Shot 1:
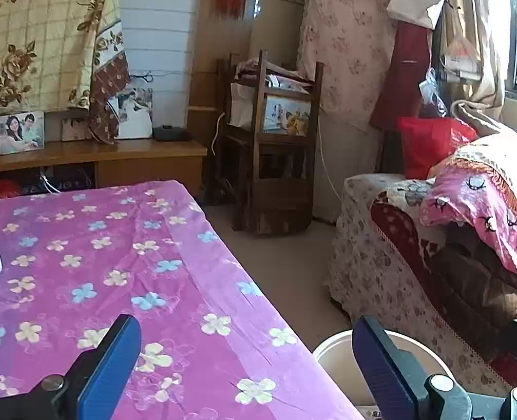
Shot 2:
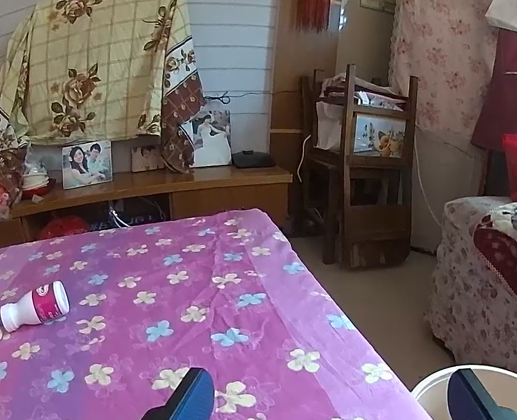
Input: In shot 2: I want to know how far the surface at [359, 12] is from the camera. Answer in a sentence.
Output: From where the picture was taken, the surface at [359, 12] is about 1.74 m away.
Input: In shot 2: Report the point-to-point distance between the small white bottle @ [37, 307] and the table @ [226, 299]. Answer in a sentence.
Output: The table @ [226, 299] lies at a distance from the small white bottle @ [37, 307] of about 0.28 m.
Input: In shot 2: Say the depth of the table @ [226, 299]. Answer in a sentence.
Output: The table @ [226, 299] appears at a camera distance of 0.48 m.
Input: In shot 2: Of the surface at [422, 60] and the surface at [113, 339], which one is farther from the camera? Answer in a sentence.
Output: Between the surface at [422, 60] and the surface at [113, 339], the one that lies farther from the camera is the surface at [422, 60].
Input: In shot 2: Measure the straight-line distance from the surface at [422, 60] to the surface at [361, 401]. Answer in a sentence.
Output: The distance of the surface at [422, 60] from the surface at [361, 401] is about 1.68 m.
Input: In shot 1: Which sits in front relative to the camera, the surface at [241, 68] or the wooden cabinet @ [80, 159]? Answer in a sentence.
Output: Out of the surface at [241, 68] and the wooden cabinet @ [80, 159], closest to the camera is the wooden cabinet @ [80, 159].
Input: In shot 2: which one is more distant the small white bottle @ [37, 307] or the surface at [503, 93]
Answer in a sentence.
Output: Looking at the small white bottle @ [37, 307] and the surface at [503, 93], the one further back is the surface at [503, 93].
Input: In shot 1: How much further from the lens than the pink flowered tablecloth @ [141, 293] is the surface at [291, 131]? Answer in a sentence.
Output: Compared with the pink flowered tablecloth @ [141, 293], the surface at [291, 131] is farther from the lens by 1.18 m.
